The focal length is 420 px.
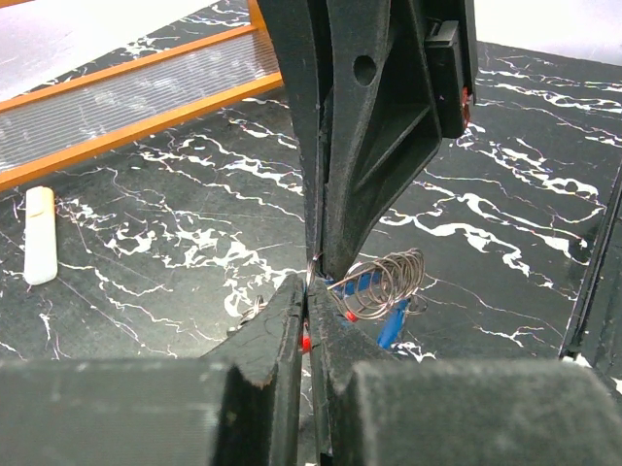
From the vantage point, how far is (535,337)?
0.908 ft

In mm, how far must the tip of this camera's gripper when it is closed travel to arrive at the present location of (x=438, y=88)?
92

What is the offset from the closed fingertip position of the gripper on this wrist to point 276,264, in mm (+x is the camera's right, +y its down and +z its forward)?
(-25, 6, 185)

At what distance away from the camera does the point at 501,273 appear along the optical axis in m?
0.315

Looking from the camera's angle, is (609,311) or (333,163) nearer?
(333,163)

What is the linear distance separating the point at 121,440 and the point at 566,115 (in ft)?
1.763

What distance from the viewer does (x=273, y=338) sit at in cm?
8.9

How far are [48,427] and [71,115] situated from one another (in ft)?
1.865

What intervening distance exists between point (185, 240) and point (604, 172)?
387mm

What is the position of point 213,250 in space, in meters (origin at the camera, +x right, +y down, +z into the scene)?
(-0.081, 0.015, 0.349)

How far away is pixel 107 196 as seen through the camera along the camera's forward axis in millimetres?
408

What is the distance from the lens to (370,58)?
0.434 feet

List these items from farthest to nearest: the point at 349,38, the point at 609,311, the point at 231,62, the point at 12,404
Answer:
the point at 231,62 → the point at 609,311 → the point at 349,38 → the point at 12,404

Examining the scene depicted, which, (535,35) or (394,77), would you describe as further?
(535,35)

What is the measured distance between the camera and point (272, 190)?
0.398 m

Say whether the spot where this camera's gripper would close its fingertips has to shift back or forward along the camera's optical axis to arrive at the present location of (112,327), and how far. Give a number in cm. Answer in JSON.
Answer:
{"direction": "forward", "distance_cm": 15.4}

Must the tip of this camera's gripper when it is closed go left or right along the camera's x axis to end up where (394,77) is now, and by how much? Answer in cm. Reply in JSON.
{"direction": "right", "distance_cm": 3.3}

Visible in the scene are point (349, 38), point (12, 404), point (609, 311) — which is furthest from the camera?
point (609, 311)

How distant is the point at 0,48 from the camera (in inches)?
22.45

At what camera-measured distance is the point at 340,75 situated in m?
0.138

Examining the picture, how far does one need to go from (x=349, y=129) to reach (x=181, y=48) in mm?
556

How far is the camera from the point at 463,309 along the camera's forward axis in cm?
29.5

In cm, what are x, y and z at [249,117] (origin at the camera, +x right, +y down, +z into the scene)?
(-7.2, -13.4, 49.2)

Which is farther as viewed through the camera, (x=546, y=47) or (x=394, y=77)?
(x=546, y=47)

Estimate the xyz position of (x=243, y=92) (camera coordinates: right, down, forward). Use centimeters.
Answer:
(-7.8, -16.3, 48.9)

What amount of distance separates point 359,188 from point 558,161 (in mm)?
330

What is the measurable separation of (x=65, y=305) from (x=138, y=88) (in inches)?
13.01
